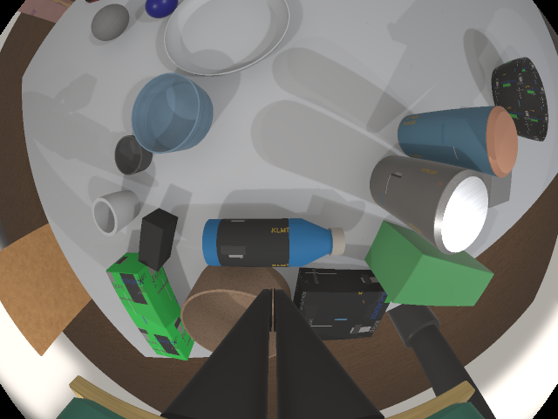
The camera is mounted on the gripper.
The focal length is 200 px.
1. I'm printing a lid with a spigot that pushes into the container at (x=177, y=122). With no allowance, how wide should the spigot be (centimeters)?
8
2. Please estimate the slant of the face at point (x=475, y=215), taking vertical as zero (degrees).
90
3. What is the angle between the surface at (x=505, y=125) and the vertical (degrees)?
90
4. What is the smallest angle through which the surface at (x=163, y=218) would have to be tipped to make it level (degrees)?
90
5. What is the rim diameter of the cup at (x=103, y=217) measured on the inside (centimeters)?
4
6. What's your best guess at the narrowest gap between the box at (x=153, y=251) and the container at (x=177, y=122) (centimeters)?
8
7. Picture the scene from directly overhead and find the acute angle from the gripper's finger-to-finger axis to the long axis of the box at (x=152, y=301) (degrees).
83
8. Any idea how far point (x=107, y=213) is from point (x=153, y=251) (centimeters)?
9
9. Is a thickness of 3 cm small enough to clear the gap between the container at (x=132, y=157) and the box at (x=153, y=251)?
yes
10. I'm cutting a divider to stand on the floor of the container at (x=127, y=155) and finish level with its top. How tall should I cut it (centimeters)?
2
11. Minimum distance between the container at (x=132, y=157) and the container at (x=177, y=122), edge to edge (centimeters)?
1
